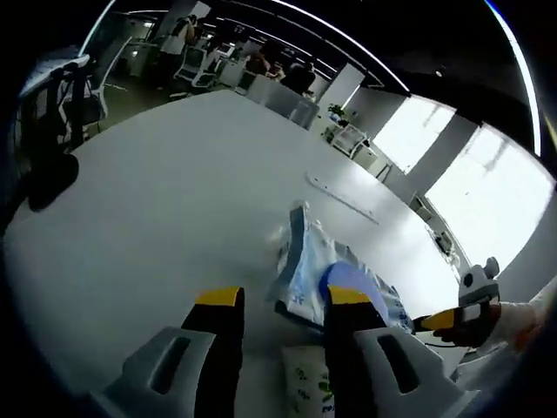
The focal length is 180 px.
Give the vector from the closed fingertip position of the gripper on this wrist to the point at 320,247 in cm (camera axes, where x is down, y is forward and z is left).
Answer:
(-0.8, 6.1, -4.1)

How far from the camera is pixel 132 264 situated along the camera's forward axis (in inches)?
5.09

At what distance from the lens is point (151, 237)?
0.530ft

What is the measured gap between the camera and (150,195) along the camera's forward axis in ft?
0.631

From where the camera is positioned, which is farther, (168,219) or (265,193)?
(265,193)

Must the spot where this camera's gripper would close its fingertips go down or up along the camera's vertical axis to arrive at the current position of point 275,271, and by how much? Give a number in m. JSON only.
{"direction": "down", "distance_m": 0.030}

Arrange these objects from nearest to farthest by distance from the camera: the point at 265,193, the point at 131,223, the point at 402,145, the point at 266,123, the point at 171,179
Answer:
the point at 131,223 → the point at 171,179 → the point at 265,193 → the point at 266,123 → the point at 402,145

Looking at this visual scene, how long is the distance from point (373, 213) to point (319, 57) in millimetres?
6166

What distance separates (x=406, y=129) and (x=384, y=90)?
2.289m

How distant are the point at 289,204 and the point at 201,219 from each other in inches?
6.85

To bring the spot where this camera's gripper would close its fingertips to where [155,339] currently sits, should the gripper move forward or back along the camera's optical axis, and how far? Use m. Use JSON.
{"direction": "back", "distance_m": 0.078}

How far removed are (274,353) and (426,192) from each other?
10.130 ft

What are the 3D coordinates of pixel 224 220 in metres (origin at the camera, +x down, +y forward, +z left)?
(0.018, 0.237, 0.080)

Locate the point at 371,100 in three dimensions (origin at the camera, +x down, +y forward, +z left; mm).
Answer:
(-3428, 4717, -2815)

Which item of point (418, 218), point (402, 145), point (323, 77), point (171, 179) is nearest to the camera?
point (171, 179)

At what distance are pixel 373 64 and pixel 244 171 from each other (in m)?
5.421

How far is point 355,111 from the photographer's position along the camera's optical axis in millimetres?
5395

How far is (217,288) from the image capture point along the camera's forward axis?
0.550 feet

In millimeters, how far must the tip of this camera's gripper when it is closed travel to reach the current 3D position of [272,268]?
104

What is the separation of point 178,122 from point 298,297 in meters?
0.430

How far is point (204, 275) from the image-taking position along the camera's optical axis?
0.170 metres

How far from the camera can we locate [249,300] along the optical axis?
0.177 metres

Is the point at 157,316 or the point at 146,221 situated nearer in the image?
the point at 157,316

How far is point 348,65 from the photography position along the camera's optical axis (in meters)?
4.167

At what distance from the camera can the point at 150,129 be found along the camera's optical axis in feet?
0.907

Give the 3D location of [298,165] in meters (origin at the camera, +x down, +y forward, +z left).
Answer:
(-0.119, 0.509, -0.043)

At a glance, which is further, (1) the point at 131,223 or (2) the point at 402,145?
(2) the point at 402,145
